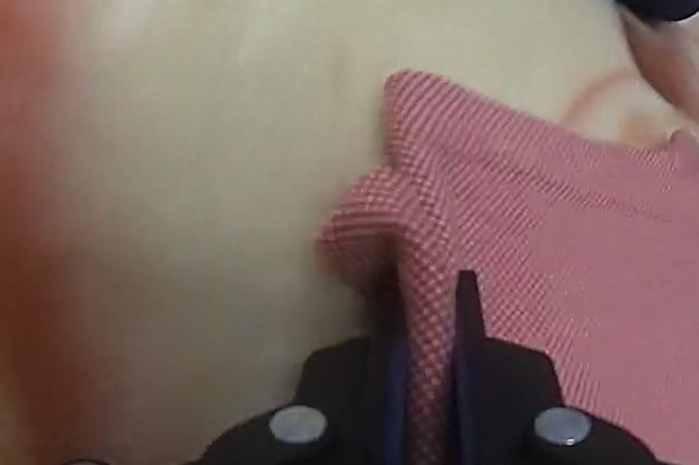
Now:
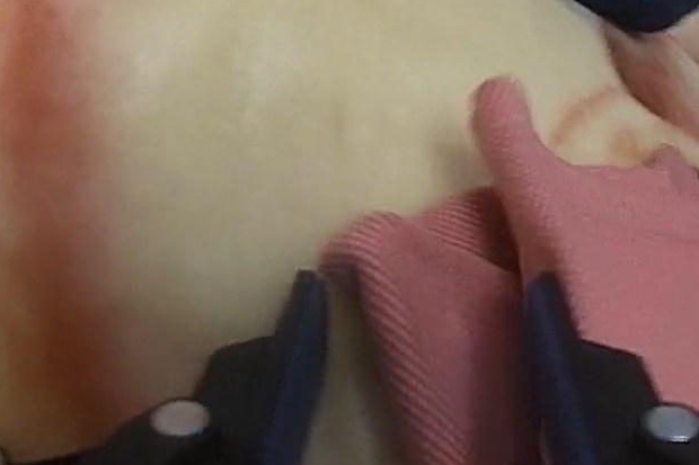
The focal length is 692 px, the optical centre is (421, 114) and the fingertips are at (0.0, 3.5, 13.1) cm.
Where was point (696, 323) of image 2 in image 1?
[693, 318]
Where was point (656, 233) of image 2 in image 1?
[672, 224]
